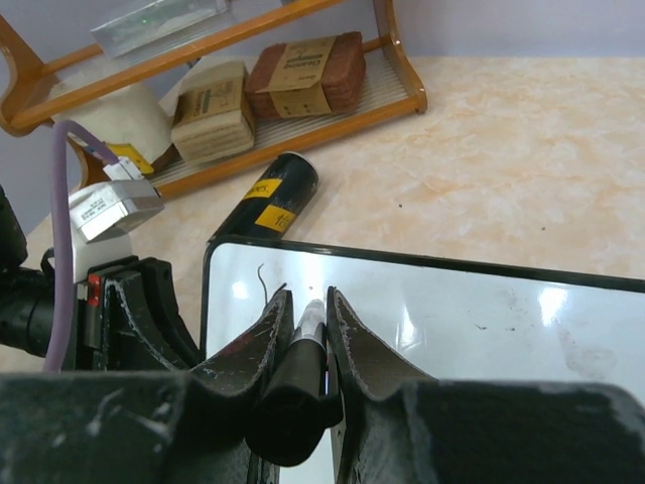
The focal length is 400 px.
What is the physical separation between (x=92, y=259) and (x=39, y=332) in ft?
0.197

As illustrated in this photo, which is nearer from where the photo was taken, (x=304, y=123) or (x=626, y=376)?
(x=626, y=376)

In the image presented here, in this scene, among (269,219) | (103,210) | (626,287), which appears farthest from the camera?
(269,219)

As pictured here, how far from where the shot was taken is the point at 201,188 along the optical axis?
1.793ft

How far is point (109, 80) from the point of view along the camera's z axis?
45.3 centimetres

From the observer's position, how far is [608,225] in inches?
13.68

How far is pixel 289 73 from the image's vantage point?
51.4 cm

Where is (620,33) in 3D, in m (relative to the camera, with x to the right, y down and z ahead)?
(0.352, -0.250, 0.462)

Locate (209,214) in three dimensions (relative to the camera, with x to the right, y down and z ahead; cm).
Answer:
(-14.7, -4.0, 51.0)

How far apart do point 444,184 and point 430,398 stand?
0.421 m

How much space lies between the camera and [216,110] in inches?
20.30

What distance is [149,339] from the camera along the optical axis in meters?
0.257

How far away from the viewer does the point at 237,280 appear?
26.0cm

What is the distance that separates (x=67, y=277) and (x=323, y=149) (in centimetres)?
38.7

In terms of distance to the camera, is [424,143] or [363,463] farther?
[424,143]

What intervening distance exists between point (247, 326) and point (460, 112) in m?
0.385

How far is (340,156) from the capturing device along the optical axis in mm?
502

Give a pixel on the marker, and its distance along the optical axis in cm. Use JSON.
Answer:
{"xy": [300, 364], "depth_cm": 8.4}
